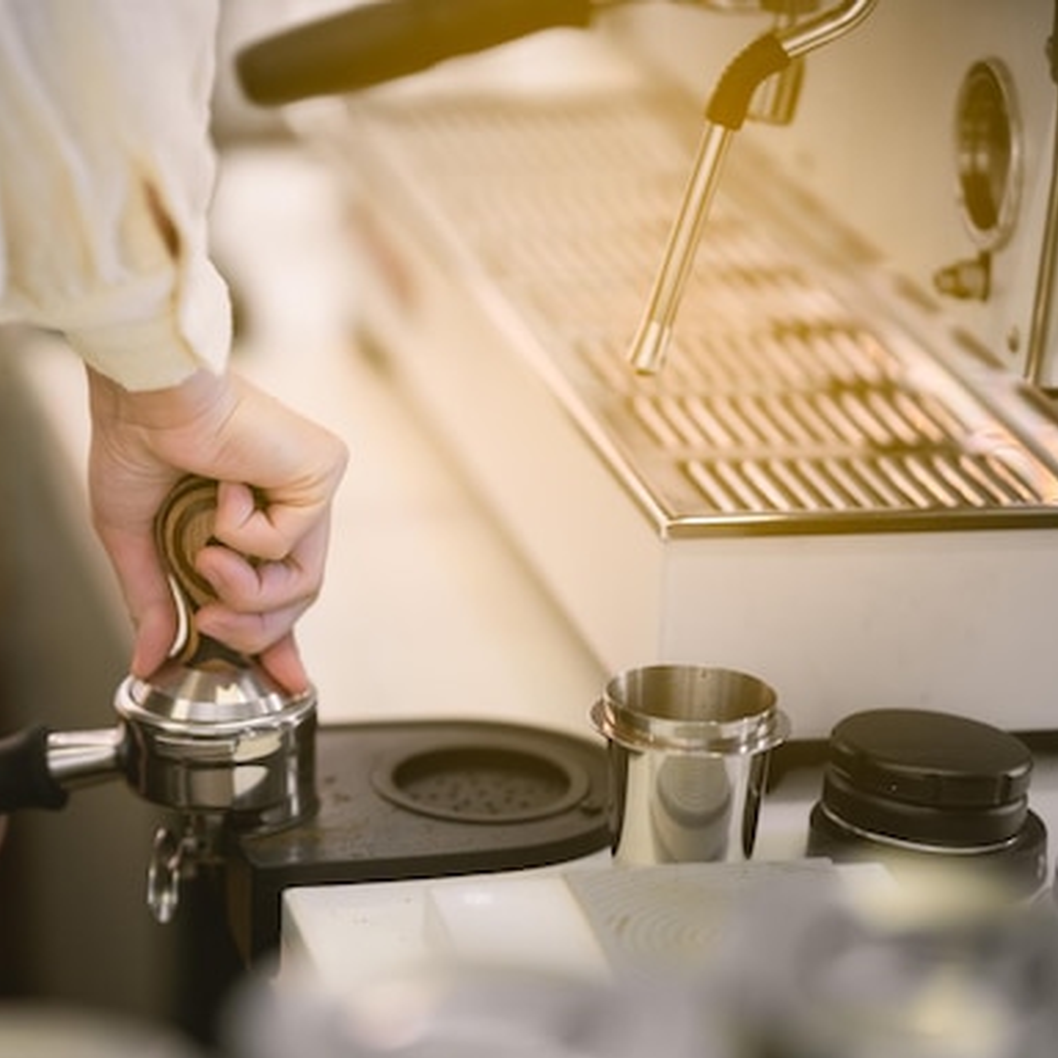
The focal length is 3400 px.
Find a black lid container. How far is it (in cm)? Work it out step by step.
Location: (929, 797)
Endpoints: (825, 772), (1042, 822)
Size in pixels = sqrt((1042 - 825)^2 + (822 - 772)^2) = 223 px
Real size: about 6.6 cm
Distance from the camera = focal length * real size / size in pixels = 3400 * 6.6 / 223 = 100.6 cm
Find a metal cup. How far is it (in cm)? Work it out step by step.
Location: (687, 761)
Endpoints: (670, 861), (701, 668)
Size in pixels = sqrt((701 - 670)^2 + (861 - 668)^2) = 195 px
Real size: about 5.9 cm
Distance from the camera = focal length * real size / size in pixels = 3400 * 5.9 / 195 = 102.9 cm
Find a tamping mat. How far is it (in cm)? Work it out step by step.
Location: (425, 814)
Endpoints: (227, 866), (604, 761)
Size in pixels = sqrt((604 - 227)^2 + (866 - 761)^2) = 391 px
Real size: about 12.4 cm
Distance from the camera = focal length * real size / size in pixels = 3400 * 12.4 / 391 = 107.8 cm
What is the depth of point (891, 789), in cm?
100.7
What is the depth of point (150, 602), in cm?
108.0
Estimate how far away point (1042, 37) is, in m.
1.041
